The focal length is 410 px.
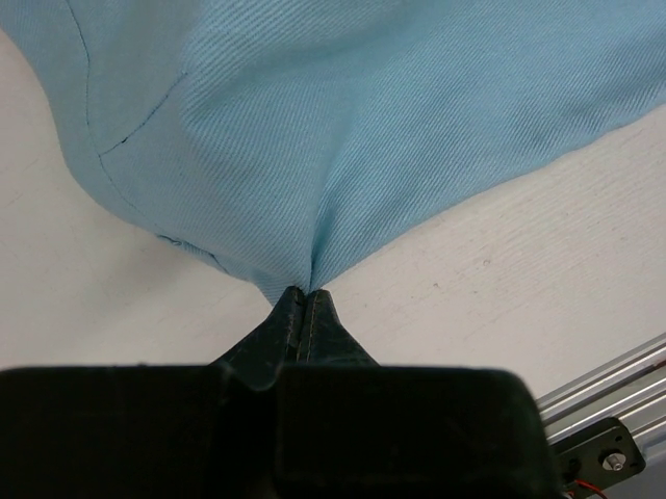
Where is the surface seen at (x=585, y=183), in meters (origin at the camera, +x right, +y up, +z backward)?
(0.156, 0.042, -0.243)

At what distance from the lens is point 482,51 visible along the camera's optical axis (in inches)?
7.71

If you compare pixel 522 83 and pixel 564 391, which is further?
pixel 564 391

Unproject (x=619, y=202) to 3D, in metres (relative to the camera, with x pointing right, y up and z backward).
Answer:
(0.182, 0.032, -0.249)

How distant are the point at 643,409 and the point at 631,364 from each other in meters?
0.053

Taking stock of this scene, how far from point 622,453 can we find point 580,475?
0.127 feet

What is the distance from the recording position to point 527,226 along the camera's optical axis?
251 mm

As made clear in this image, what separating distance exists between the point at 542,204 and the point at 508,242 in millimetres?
30

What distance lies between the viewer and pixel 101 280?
0.803ft

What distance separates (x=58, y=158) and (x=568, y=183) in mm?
288

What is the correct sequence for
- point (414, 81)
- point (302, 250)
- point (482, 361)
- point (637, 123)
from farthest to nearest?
1. point (482, 361)
2. point (637, 123)
3. point (414, 81)
4. point (302, 250)

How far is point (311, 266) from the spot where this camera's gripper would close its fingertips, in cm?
2.5

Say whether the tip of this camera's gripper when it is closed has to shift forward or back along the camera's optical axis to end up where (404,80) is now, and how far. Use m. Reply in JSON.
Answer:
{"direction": "forward", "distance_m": 0.042}

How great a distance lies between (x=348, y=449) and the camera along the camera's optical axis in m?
0.030

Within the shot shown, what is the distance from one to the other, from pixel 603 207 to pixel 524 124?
9.1cm

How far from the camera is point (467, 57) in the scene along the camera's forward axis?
7.68 inches

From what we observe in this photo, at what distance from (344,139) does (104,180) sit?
12.0 centimetres

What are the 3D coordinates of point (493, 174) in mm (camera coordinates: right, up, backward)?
(87, 41, -210)

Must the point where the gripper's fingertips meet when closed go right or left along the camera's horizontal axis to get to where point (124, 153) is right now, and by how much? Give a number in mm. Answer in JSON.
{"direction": "left", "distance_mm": 83}

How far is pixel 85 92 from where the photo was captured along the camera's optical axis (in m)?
0.189

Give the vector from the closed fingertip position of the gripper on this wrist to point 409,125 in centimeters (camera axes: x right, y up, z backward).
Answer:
(4.6, 7.8, -4.6)

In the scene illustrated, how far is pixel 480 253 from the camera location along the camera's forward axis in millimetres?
256

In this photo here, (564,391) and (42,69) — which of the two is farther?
(564,391)

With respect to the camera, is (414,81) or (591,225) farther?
(591,225)

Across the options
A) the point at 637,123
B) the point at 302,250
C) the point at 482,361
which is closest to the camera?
the point at 302,250

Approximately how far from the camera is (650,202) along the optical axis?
251mm

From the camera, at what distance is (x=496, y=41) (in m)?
0.195
